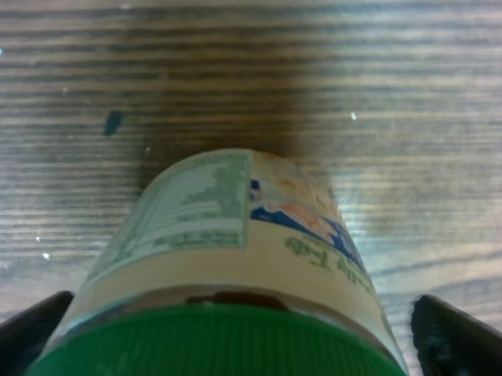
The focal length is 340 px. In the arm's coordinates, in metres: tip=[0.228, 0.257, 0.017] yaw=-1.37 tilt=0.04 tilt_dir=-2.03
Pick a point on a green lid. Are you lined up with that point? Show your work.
Green lid: at (219, 339)
Where the gripper would land: (251, 255)
Offset right in the picture ≈ -0.006 m
Offset up in the picture ≈ 0.037 m, after correcting for the viewing angle (in raw pixels, the point is below the landing spot)
Picture right, in the arm's axes = (cos(yaw), sin(yaw)) = (cos(-1.37), sin(-1.37)) = (0.199, -0.980)
Picture up, in the arm's axes = (-sin(yaw), cos(yaw)) = (0.980, 0.199)
Move = offset right * picture right + offset up * picture up = -0.006 * (0.199, -0.980) + 0.037 * (0.980, 0.199) = (0.035, 0.013) m
Target = tip + move = (0.228, 0.257) + (0.035, 0.013) = (0.263, 0.270) m
Length of the move = sqrt(0.035^2 + 0.013^2) = 0.037 m
Lined up (within 0.02 m)? 0.037 >= 0.02, so no
